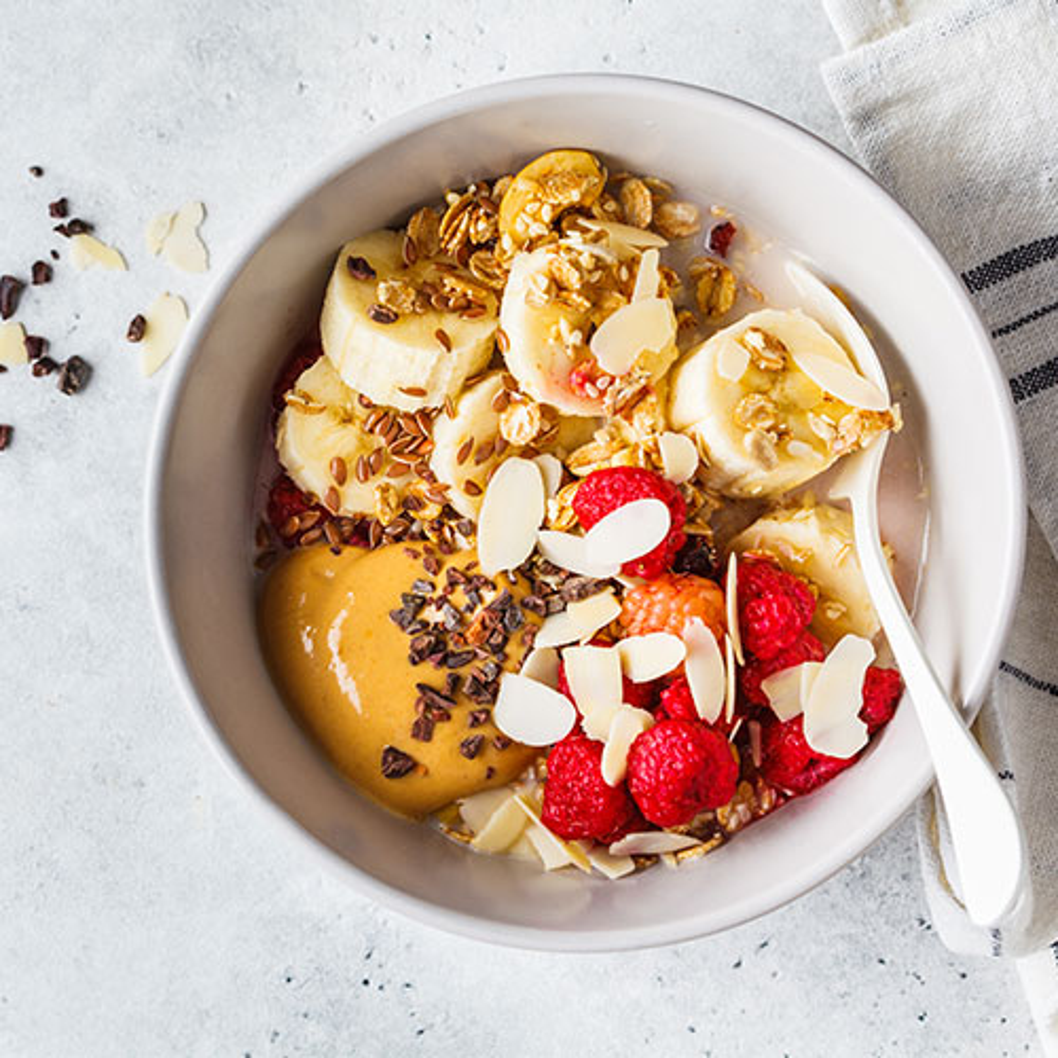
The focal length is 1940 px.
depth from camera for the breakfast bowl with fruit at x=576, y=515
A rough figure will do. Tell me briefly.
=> Looks like 36 centimeters.
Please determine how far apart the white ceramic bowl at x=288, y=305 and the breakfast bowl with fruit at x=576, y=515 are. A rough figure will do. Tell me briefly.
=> About 7 centimeters, straight-line.
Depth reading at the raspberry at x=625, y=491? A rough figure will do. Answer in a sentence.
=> The camera is 35 centimeters from the raspberry at x=625, y=491.
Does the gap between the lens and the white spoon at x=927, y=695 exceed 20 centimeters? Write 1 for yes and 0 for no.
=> 1
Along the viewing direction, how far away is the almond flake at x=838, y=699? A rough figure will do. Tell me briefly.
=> 35 centimeters or so.
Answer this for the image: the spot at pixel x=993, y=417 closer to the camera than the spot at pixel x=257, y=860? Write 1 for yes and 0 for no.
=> 1
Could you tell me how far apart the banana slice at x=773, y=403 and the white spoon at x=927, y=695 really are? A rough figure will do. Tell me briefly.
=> 6 centimeters
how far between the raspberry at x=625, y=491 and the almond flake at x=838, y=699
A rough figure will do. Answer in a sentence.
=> It's about 6 centimeters.
